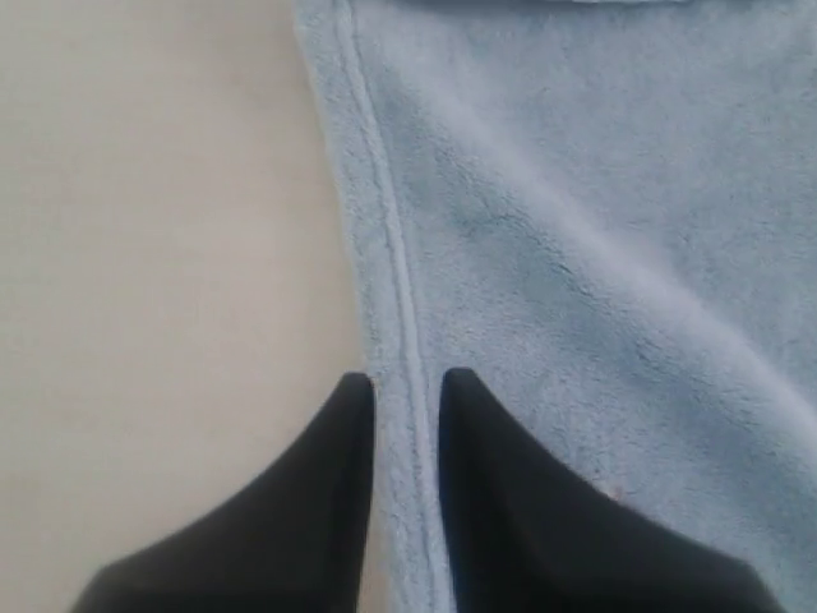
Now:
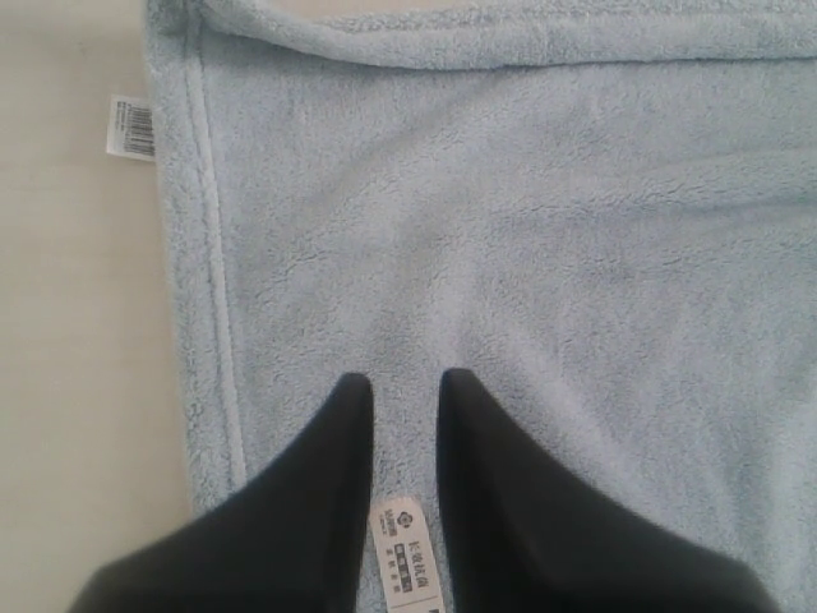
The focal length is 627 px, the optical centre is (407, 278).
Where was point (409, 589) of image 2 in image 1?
hidden
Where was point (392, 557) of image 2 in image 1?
hidden
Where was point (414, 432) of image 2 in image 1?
[617, 416]
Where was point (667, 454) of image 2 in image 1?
out of view
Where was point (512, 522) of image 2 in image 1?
on the gripper
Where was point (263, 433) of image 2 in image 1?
hidden
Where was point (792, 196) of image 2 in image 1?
out of view
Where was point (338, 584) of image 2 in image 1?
on the gripper
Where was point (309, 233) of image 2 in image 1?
[496, 191]
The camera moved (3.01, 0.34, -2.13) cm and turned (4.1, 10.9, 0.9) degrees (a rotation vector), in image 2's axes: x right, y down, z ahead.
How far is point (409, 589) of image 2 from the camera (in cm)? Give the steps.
In image 1: hidden, so can't triangulate
Estimated depth ≈ 24.4 cm
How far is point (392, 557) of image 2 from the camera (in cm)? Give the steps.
In image 1: hidden, so can't triangulate
Estimated depth ≈ 24.6 cm
